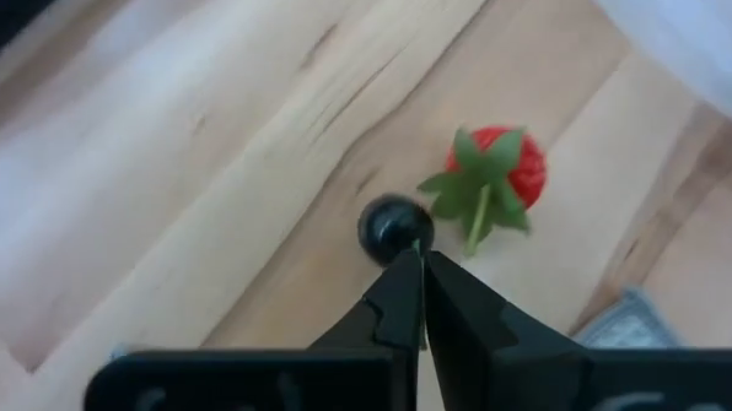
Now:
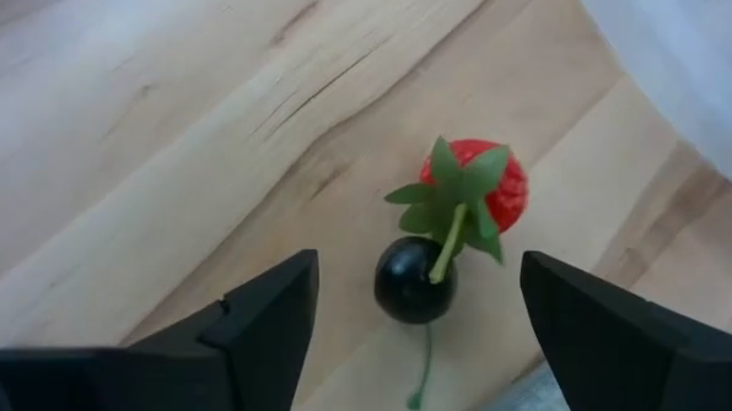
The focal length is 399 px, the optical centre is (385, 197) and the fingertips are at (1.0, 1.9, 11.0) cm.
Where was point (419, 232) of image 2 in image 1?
[450, 216]
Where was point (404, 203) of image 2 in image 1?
[435, 190]
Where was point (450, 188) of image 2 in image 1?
[473, 173]
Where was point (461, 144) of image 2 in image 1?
[479, 133]
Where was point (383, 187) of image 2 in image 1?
[414, 180]
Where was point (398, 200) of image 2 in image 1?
[429, 189]
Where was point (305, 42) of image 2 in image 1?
[331, 60]
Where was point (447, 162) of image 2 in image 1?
[468, 151]
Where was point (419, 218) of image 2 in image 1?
[449, 204]
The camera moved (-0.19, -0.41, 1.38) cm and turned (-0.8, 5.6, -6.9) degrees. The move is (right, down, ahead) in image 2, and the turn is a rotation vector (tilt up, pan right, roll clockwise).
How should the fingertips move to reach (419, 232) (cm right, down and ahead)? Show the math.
Same point in image 1: (450, 216)
Lens distortion: small
With the camera's turn undone = (450, 216) rotated by (0.8, -5.6, 6.9) degrees = (408, 216)
Shift in y = 216 - 232 = -16 px
Pixels from centre = 216 - 197 = 19 px
Depth = (focal length * move down - pixels from centre * move ahead) / shift = (399 * (-0.41) - 19 * 1.38) / (-16) = (-163.59 - 26.22) / (-16) = -189.81 / (-16) = 11.9 cm
Right of the camera = (x - centre x) * depth / focal length = (419 - 385) * 11.9 / 399 = 1.0 cm
Down from the camera = (y - centre y) * depth / focal length = (232 - 197) * 11.9 / 399 = 1.0 cm
From the fingertips = (right, down, depth) - fingertips = (1.0, 1.0, 11.9) - (1.0, 1.9, 11.0) = (0.0, -0.9, 0.9) cm
Between the fingers? maybe
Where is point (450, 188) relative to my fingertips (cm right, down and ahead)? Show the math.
Same point in image 1: (473, 173)
Lens distortion: small
With the camera's turn undone = (473, 173) rotated by (0.8, -5.6, 6.9) degrees = (436, 176)
Shift in x = 436 - 450 = -14 px
Pixels from centre = 436 - 385 = 51 px
Depth = (focal length * move right - pixels from centre * move ahead) / shift = (399 * (-0.19) - 51 * 1.38) / (-14) = (-75.81 - 70.38) / (-14) = -146.19 / (-14) = 10.4 cm
Right of the camera = (x - centre x) * depth / focal length = (450 - 385) * 10.4 / 399 = 1.7 cm
Down from the camera = (y - centre y) * depth / focal length = (188 - 197) * 10.4 / 399 = -0.2 cm
From the fingertips = (right, down, depth) - fingertips = (1.7, -0.2, 10.4) - (1.0, 1.9, 11.0) = (0.7, -2.1, -0.6) cm
Between the fingers? no
